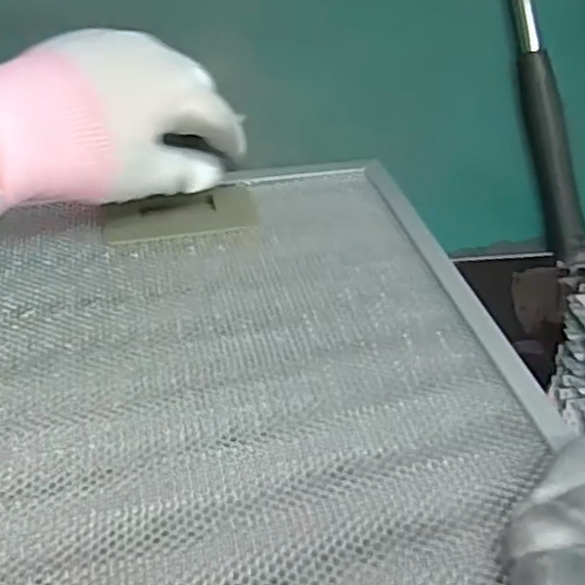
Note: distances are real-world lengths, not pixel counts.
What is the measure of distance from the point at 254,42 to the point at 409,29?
0.102m

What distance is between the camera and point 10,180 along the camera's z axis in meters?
0.295

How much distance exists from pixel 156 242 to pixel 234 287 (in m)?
0.057

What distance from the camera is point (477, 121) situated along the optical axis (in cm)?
47.2

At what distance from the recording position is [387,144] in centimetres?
47.5

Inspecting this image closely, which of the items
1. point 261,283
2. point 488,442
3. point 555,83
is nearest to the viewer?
point 488,442

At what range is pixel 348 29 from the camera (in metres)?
0.458

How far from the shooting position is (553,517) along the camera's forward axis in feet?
0.756

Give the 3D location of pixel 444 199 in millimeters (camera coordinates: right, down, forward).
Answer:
(101, -63, 477)

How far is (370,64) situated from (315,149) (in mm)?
66

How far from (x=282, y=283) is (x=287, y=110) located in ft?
0.535

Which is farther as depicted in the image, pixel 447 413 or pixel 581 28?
pixel 581 28

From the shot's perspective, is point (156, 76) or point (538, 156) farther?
point (538, 156)

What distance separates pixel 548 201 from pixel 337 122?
0.145 metres

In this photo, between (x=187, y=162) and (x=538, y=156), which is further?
(x=538, y=156)

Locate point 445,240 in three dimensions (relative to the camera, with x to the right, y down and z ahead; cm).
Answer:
(10.2, -3.6, 48.3)

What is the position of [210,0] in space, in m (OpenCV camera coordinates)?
(-0.053, -0.189, 0.443)

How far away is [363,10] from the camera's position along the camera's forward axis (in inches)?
17.90

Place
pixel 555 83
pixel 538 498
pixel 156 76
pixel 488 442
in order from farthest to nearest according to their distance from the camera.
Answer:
pixel 555 83, pixel 156 76, pixel 488 442, pixel 538 498

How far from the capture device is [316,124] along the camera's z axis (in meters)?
0.468

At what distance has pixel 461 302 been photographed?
13.28 inches

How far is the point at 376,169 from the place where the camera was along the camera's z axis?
0.436 m

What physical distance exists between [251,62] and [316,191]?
4.21 inches
